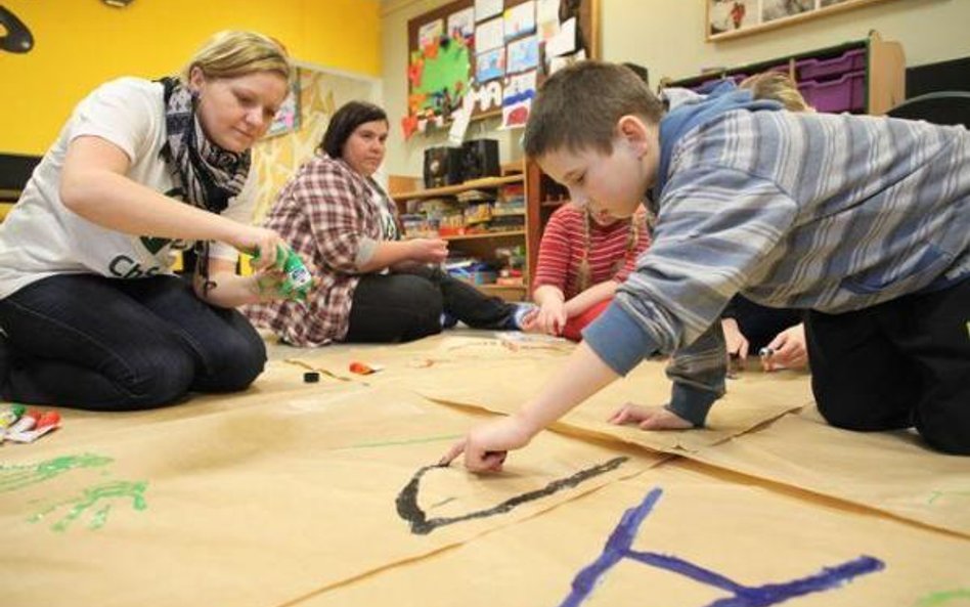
Operator: Tell me how long the wooden cabinet @ (832, 75) is, end to end.
Robot: End to end, the wooden cabinet @ (832, 75) spans about 1.06 meters.
Operator: Quick question, how long is the paint bottle @ (293, 273)?
Robot: The real-world length of the paint bottle @ (293, 273) comes to approximately 0.14 meters.
Operator: Not the pixel distance, the real one: how far is the woman in plaid shirt @ (363, 251) from the wooden cabinet @ (832, 75)?
Robot: The 3D distance between the woman in plaid shirt @ (363, 251) and the wooden cabinet @ (832, 75) comes to 2.27 meters.
